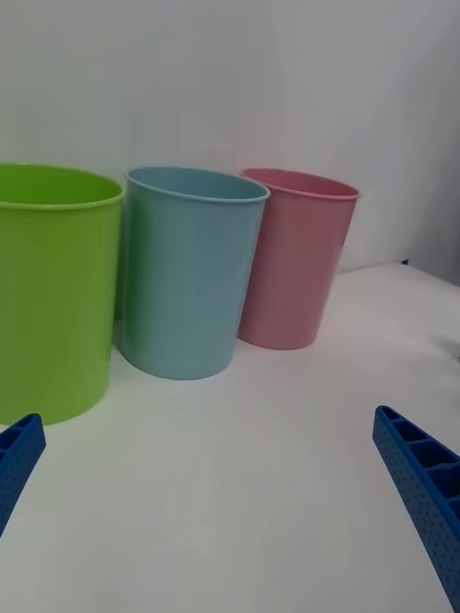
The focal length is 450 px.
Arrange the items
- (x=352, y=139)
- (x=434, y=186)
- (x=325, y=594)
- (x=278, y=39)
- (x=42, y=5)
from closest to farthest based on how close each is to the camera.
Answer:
(x=325, y=594)
(x=42, y=5)
(x=278, y=39)
(x=352, y=139)
(x=434, y=186)

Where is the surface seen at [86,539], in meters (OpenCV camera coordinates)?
(-0.109, 0.178, 0.338)

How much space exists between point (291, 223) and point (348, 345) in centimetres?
22.8

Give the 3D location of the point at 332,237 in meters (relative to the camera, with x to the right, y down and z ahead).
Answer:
(0.130, -0.088, 0.572)

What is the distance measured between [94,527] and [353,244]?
766 mm

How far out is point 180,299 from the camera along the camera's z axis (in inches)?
19.22

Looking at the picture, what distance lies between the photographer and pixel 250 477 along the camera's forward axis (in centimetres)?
41.8

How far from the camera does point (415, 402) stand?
1.844 ft

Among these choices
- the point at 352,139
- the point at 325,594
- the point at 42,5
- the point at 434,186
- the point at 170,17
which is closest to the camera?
the point at 325,594

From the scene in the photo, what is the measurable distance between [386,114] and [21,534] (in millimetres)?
856

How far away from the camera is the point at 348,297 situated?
84.6 centimetres

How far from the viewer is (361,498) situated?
41.3 centimetres

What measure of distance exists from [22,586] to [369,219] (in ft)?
2.843

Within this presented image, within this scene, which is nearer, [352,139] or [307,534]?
[307,534]

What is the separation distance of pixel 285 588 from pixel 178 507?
10.3 centimetres

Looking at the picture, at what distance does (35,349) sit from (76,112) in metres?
0.276

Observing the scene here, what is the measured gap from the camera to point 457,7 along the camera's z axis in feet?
2.677

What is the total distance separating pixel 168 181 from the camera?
0.572 m

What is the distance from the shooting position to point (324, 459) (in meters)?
0.449

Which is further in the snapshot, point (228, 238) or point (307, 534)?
point (228, 238)

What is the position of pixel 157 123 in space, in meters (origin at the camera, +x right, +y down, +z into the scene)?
(-0.092, -0.233, 0.557)

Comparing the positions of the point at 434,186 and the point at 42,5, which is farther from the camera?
the point at 434,186

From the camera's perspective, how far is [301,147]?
0.725m
